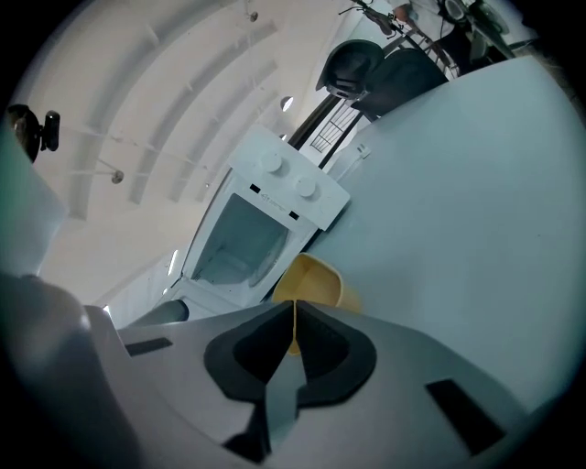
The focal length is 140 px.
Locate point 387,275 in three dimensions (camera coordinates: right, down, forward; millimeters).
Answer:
(106, 47, 138)

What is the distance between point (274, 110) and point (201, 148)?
3.108 m

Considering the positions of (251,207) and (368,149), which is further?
(251,207)

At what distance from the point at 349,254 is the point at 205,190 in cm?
574.5

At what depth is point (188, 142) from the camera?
2673 mm

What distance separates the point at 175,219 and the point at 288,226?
14.756 ft

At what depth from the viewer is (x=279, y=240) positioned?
461 mm

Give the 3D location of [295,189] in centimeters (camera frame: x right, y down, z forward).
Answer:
(0.0, -8.2, 24.4)

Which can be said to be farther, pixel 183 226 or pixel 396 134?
pixel 183 226

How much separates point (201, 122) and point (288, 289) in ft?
14.835

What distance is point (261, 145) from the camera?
225mm

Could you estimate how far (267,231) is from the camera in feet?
1.858

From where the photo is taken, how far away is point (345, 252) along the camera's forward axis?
0.751 feet

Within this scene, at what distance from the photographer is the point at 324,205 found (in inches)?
10.81

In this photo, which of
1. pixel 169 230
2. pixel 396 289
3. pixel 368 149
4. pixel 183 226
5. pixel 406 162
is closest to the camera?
pixel 396 289

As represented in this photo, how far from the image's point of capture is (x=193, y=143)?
9.353 ft

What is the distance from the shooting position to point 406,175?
18.6 cm
